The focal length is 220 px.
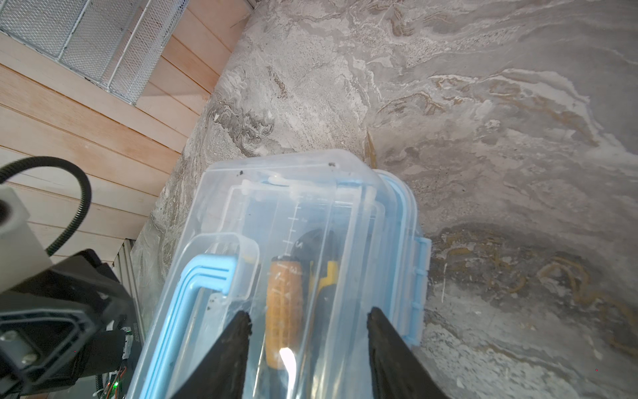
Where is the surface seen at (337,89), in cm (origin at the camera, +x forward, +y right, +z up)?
(29.8, 4.6, 13.3)

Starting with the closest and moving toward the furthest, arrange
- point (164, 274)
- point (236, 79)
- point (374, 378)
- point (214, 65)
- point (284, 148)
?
1. point (374, 378)
2. point (284, 148)
3. point (164, 274)
4. point (236, 79)
5. point (214, 65)

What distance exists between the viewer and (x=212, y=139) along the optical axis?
0.49 m

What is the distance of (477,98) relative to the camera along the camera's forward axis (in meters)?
0.19

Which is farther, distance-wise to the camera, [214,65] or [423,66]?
[214,65]

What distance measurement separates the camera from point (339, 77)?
0.30 metres

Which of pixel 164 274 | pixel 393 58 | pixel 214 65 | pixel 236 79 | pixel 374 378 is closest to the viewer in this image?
pixel 374 378

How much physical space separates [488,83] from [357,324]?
0.700ft

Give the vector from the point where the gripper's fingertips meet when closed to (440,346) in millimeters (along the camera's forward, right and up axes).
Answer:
(59, 96, -47)

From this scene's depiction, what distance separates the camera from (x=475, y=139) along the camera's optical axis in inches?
7.14

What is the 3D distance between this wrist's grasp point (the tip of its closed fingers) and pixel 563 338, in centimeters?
15.1

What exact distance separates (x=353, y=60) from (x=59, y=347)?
1.271 ft

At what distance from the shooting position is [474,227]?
0.16 metres

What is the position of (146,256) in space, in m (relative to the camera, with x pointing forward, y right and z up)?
(0.513, -0.359, -0.130)

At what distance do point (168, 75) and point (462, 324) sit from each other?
72.5cm

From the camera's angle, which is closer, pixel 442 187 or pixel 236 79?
pixel 442 187

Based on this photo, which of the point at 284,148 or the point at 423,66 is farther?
the point at 284,148

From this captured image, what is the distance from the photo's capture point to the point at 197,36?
0.59m

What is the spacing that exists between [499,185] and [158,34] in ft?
1.98

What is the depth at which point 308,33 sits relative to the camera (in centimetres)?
38.5

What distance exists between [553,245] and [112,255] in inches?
34.44

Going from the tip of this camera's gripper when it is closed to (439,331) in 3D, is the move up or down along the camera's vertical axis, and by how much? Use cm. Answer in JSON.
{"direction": "down", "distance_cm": 3.8}

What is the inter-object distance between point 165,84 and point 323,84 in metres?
0.48

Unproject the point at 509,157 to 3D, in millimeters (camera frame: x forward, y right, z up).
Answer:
(164, 152, 27)

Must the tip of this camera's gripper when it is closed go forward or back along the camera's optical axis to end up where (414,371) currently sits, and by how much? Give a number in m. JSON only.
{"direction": "back", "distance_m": 0.032}

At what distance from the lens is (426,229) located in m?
0.18

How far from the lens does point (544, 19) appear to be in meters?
0.18
